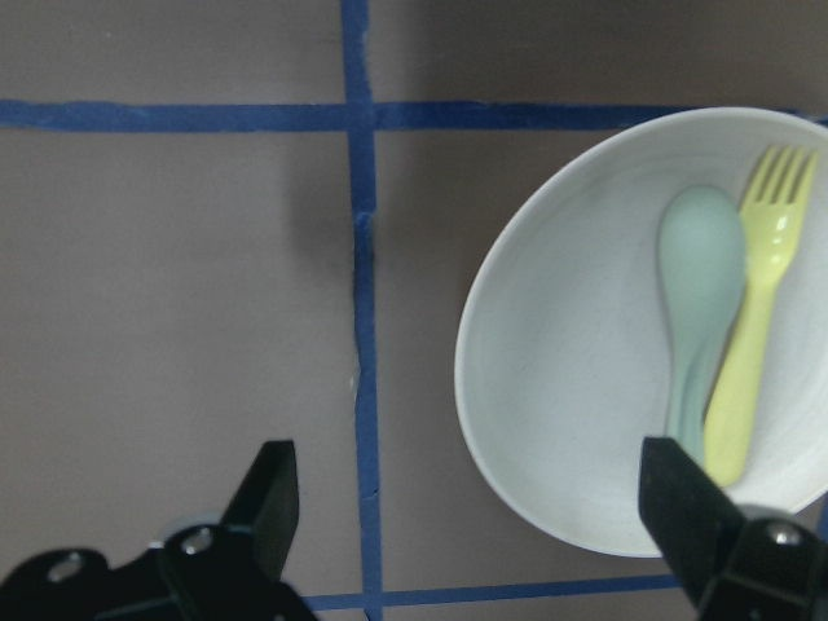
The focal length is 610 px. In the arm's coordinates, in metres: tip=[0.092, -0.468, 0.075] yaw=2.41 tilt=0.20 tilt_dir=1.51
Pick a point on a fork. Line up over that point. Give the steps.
Fork: at (774, 203)
Where the gripper would land: (425, 314)
Gap right in the picture ≈ 0.140 m
Gap up in the picture ≈ 0.043 m
Picture right, in the arm's axes = (cos(yaw), sin(yaw)) = (cos(2.41), sin(2.41)) = (-0.744, 0.668)
Picture up, in the arm's axes = (-sin(yaw), cos(yaw)) = (-0.668, -0.744)
Move = gap right · picture right + gap up · picture up = 0.140 · (-0.744, 0.668) + 0.043 · (-0.668, -0.744) = (-0.133, 0.062) m
New position = tip + move = (0.092, -0.468) + (-0.133, 0.062) = (-0.041, -0.406) m
Length of the move = √((-0.133)² + 0.062²) = 0.147 m
Already lined up (within 0.02 m)? 0.147 ≥ 0.02, so no
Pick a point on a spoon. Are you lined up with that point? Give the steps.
Spoon: at (700, 236)
Where the gripper would land: (425, 314)
Gap right in the picture ≈ 0.115 m
Gap up in the picture ≈ 0.029 m
Picture right, in the arm's axes = (cos(yaw), sin(yaw)) = (cos(2.41), sin(2.41)) = (-0.744, 0.668)
Picture up, in the arm's axes = (-sin(yaw), cos(yaw)) = (-0.668, -0.744)
Move = gap right · picture right + gap up · picture up = 0.115 · (-0.744, 0.668) + 0.029 · (-0.668, -0.744) = (-0.105, 0.055) m
New position = tip + move = (0.092, -0.468) + (-0.105, 0.055) = (-0.013, -0.413) m
Length of the move = √((-0.105)² + 0.055²) = 0.119 m
Lined up (within 0.02 m)? 0.119 ≥ 0.02, so no
